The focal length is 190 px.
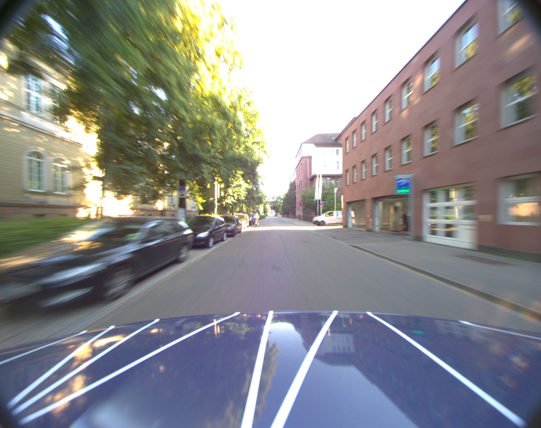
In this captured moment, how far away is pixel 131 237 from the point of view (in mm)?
5231

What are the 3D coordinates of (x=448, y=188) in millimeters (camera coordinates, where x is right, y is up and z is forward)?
(7342, 1131, 7865)

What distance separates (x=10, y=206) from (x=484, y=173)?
2679 centimetres

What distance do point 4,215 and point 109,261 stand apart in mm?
18628

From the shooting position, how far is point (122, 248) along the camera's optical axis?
3.93m

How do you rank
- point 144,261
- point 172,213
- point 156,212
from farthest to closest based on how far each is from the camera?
point 172,213, point 156,212, point 144,261

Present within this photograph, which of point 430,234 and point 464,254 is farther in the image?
point 430,234

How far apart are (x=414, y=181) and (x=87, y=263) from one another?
12.1 metres

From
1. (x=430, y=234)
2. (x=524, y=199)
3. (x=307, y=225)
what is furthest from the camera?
(x=307, y=225)

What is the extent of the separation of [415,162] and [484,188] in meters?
3.48

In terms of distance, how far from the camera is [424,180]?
29.6 feet

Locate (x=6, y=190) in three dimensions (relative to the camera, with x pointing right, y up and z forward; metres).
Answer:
(-18.76, 1.80, 13.45)

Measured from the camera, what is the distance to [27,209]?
573 inches

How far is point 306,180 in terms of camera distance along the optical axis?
4372 centimetres

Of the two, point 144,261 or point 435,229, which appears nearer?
point 144,261

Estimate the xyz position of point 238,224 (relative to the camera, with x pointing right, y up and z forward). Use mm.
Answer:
(-2472, -657, 14385)

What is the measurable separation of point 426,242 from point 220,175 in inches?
482

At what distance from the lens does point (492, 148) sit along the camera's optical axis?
20.6 feet

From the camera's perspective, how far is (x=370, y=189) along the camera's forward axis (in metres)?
13.7

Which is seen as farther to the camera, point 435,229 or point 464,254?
point 435,229

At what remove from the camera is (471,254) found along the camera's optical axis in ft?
22.5

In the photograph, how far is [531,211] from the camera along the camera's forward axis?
568 centimetres

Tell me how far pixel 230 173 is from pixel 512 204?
13039 millimetres
